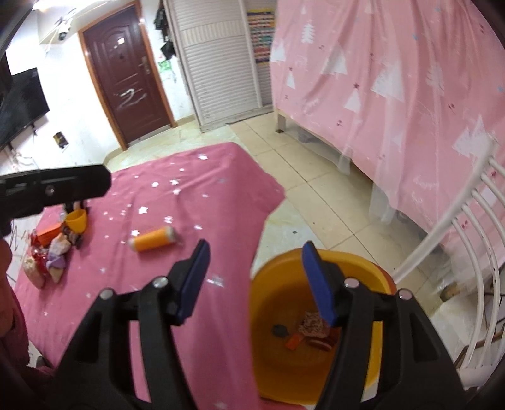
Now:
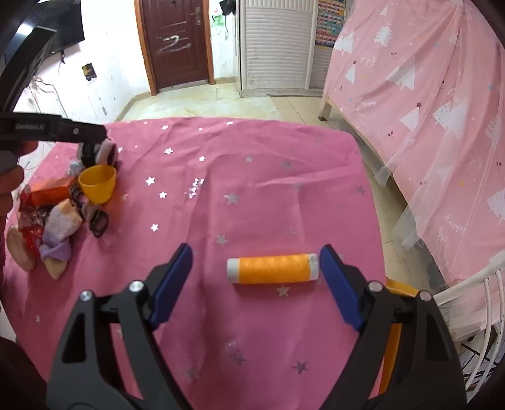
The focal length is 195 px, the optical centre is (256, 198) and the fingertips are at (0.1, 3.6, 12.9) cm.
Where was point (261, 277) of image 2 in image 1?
[144, 244]
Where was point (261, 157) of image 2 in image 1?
[162, 181]
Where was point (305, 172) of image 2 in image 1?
[187, 181]
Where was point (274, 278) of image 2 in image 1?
[151, 243]
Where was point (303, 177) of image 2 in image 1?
[185, 184]
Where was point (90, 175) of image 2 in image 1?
[71, 216]
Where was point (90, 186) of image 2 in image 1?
[72, 221]
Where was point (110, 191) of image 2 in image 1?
[85, 224]
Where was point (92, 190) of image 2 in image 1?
[73, 224]
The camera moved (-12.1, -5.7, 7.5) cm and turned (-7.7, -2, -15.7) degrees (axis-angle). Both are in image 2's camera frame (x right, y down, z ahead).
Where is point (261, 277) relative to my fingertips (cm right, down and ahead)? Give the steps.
In image 1: (144, 244)
Lens distortion: too large to triangulate
Depth ~ 11.2 cm
Right of the camera ~ 0.3 cm
Down from the camera ~ 4.8 cm
Offset = (right, down, depth) - fingertips = (0.3, 4.8, 11.2) - (0.1, 3.6, 12.9) = (0.2, 1.2, -1.7) cm
Would the fingertips close on that exact spot? yes
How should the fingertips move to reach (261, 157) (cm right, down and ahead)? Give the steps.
In image 1: (162, 181)
Lens distortion: too large to triangulate
Depth ~ 19.1 cm
Right of the camera = (x - centre x) * depth / focal length = (261 - 256) * 19.1 / 195 = 0.5 cm
Down from the camera = (y - centre y) * depth / focal length = (157 - 198) * 19.1 / 195 = -4.0 cm
Offset = (right, down, depth) - fingertips = (0.5, -4.0, 19.1) - (0.1, 3.6, 12.9) = (0.4, -7.6, 6.2) cm
Would the fingertips close on that exact spot? no
